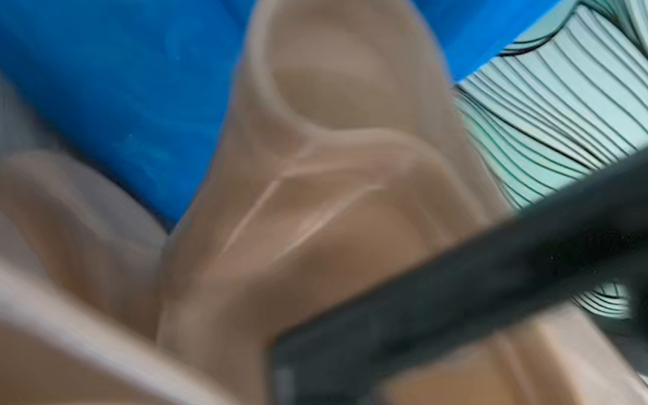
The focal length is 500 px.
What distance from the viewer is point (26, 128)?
366mm

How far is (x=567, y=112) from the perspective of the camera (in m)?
0.434

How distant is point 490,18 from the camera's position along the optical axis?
1.092ft

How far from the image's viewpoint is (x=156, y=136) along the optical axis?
37.1 centimetres

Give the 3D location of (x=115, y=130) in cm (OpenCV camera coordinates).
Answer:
(-13.1, -4.3, 36.9)

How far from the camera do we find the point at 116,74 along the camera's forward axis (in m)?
0.377

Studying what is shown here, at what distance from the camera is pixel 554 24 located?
41.7 cm

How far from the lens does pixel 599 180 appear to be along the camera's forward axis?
42 mm

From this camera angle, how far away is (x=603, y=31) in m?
0.389

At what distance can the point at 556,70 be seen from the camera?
16.90 inches
